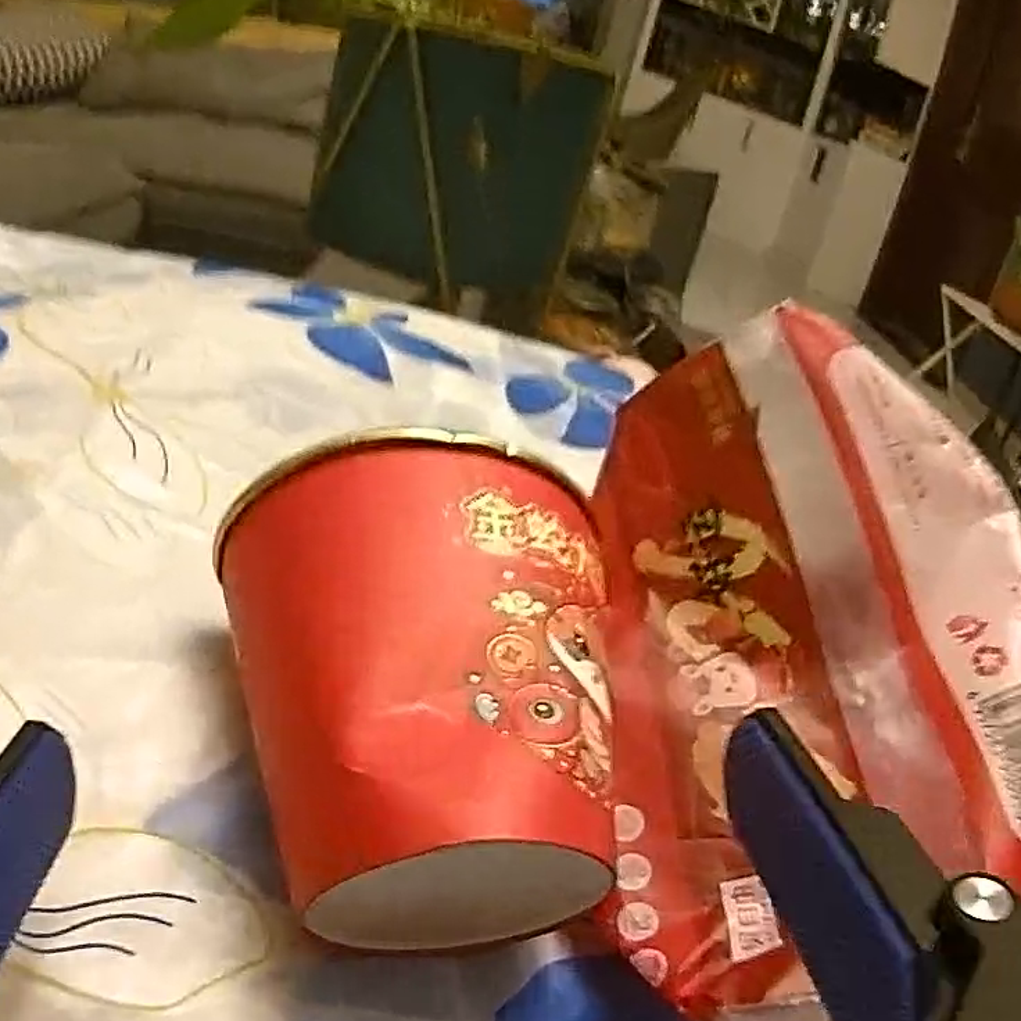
- depth order the red paper cup at (414, 583) vs the red-and-white snack bag at (814, 551) - farther: The red-and-white snack bag
- the red paper cup at (414, 583) width across: 2.3 inches
